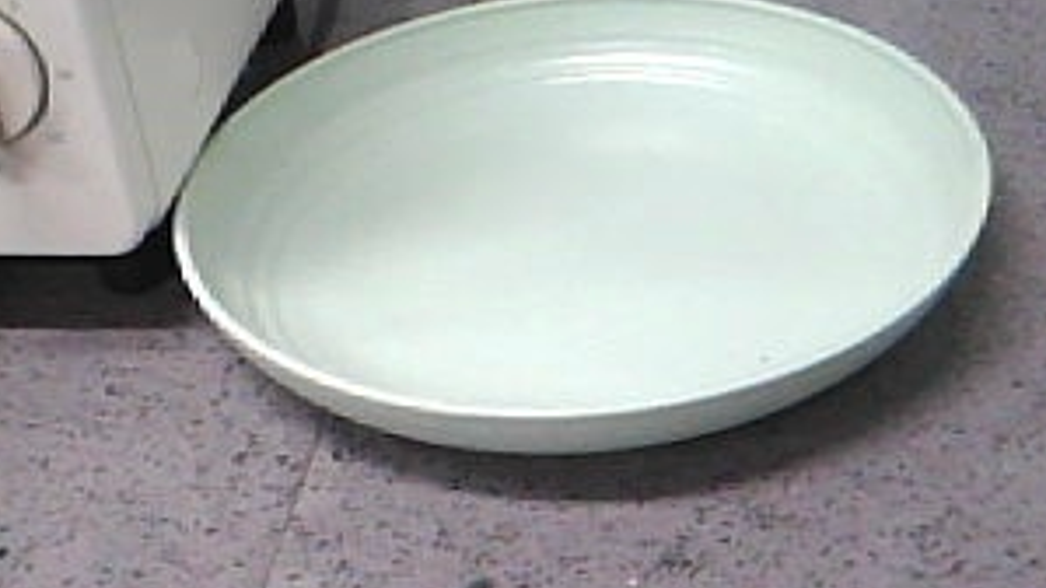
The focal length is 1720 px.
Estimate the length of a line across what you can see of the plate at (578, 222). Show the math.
True size ~ 18.7 cm
Edges: (176, 220), (981, 220)
Size in pixels = 981 - 176 = 805 px
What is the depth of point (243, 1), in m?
0.47
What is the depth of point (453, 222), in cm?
45.0
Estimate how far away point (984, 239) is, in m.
0.42
